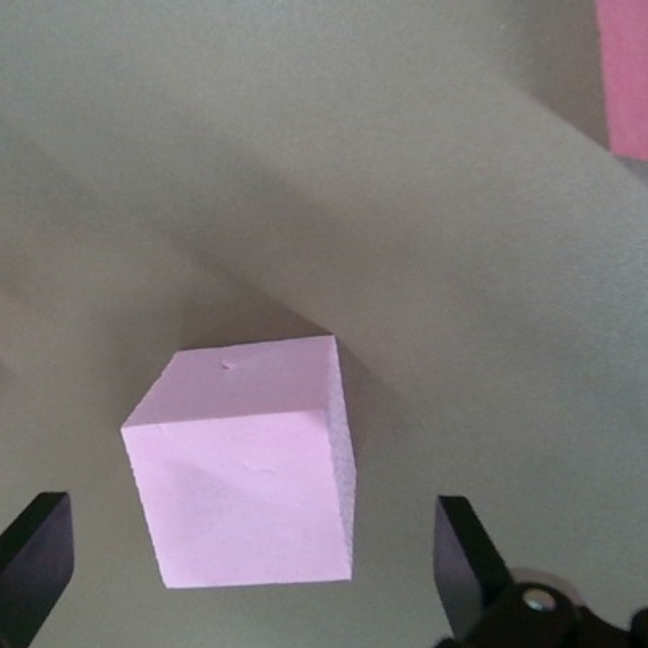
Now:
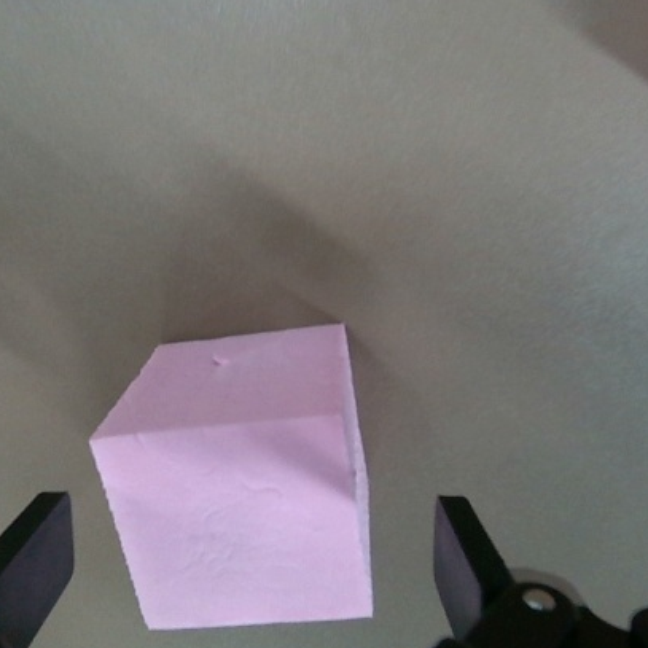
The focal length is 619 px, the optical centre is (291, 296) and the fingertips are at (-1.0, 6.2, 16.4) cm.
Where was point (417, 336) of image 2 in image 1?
[398, 346]
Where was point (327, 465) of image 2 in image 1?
[313, 451]
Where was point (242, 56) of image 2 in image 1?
[249, 111]
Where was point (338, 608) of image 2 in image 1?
[322, 572]
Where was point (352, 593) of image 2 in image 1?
[334, 558]
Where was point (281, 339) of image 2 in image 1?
[280, 348]
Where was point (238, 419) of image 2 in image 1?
[242, 413]
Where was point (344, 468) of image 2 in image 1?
[327, 454]
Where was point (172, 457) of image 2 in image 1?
[188, 443]
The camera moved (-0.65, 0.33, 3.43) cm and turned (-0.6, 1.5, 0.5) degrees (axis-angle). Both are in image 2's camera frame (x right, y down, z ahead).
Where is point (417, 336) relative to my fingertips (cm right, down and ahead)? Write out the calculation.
In image 1: (398, 346)
Lens distortion: small
With the camera's turn undone = (398, 346) rotated by (0.6, -1.5, -0.5) degrees = (382, 338)
Parallax in x = 382 - 417 = -35 px
Pixels from centre = 382 - 291 = 91 px
Depth = (focal length · move right - pixels from centre · move ahead) / parallax = (619 · (-0.65) - 91 · 3.43) / (-35) = (-402.35 - 312.13) / (-35) = -714.48 / (-35) = 20.4 cm
Right of the camera = (x - centre x) · depth / focal length = (417 - 291) · 20.4 / 619 = 4.2 cm
Down from the camera = (y - centre y) · depth / focal length = (336 - 296) · 20.4 / 619 = 1.3 cm
Offset = (right, down, depth) - fingertips = (4.2, 1.3, 20.4) - (-1.0, 6.2, 16.4) = (5.2, -4.9, 4.0) cm
Between the fingers? no
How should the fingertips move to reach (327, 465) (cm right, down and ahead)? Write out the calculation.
In image 1: (313, 451)
Lens distortion: small
With the camera's turn undone = (313, 451) rotated by (0.6, -1.5, -0.5) degrees = (298, 444)
Parallax in x = 298 - 327 = -29 px
Pixels from centre = 298 - 291 = 7 px
Depth = (focal length · move right - pixels from centre · move ahead) / parallax = (619 · (-0.65) - 7 · 3.43) / (-29) = (-402.35 - 24.01) / (-29) = -426.36 / (-29) = 14.7 cm
Right of the camera = (x - centre x) · depth / focal length = (327 - 291) · 14.7 / 619 = 0.9 cm
Down from the camera = (y - centre y) · depth / focal length = (465 - 296) · 14.7 / 619 = 4.0 cm
Offset = (right, down, depth) - fingertips = (0.9, 4.0, 14.7) - (-1.0, 6.2, 16.4) = (1.9, -2.2, -1.7) cm
Between the fingers? no
